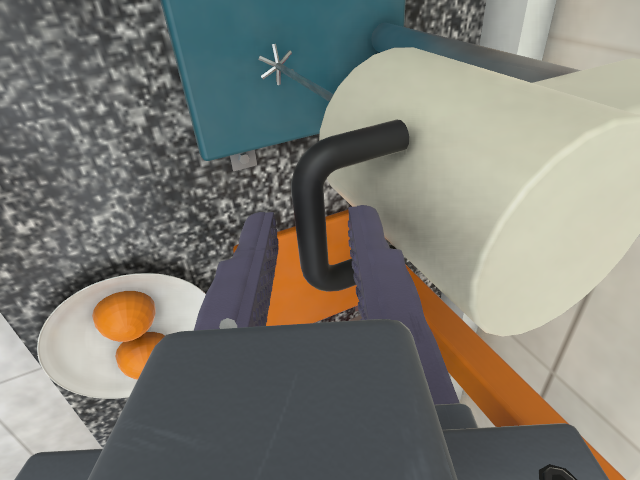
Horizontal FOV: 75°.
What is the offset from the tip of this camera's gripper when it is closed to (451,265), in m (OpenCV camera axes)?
(0.048, 0.014, -0.026)

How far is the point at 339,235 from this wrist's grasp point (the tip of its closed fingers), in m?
0.397

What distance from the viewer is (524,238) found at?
13.3 centimetres

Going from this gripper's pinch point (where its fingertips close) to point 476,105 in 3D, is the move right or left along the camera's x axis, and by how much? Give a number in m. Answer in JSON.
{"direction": "right", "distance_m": 0.059}

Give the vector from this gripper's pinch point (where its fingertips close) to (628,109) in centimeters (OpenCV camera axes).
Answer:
(14.2, -5.4, 1.8)

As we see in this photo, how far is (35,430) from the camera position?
5.316ft

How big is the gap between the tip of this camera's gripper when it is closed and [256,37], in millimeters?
287

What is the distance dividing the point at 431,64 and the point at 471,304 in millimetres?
107

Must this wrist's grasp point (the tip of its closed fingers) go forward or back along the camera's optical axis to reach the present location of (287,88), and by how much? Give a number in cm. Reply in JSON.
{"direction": "forward", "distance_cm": 25.3}

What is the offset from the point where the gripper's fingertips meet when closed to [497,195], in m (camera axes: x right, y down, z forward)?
(0.057, -0.009, -0.043)

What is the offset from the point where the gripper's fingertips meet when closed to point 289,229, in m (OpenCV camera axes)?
(-0.036, -0.009, 0.364)

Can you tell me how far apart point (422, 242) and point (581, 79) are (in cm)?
14.9

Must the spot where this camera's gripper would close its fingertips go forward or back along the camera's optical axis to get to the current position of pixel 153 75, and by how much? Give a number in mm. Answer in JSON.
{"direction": "forward", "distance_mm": 213}

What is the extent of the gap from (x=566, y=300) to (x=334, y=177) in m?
0.119

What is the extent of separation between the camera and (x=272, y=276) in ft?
0.472

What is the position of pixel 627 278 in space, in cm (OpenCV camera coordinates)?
(35.6, 4.5, 48.2)

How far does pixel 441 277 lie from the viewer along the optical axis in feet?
0.501

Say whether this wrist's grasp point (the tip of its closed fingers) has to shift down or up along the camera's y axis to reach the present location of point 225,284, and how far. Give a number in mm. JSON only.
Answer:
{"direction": "down", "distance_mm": 18}

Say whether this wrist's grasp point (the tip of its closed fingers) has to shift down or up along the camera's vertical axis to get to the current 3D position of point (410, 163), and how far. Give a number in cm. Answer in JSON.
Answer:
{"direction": "up", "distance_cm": 2.4}

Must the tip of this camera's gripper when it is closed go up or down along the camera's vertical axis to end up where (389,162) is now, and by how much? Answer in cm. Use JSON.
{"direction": "up", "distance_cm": 2.6}
